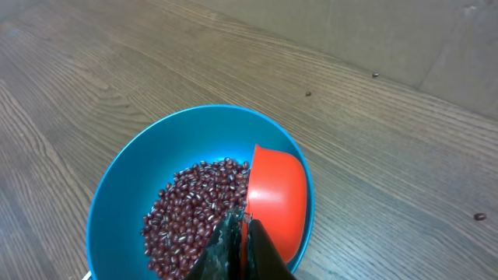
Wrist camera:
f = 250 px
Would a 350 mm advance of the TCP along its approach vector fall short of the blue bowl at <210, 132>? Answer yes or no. No
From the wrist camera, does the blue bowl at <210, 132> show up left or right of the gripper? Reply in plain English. Left, as far as I can tell.
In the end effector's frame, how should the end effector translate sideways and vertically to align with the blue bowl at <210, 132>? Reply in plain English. Shift 37 mm left and 26 mm down.
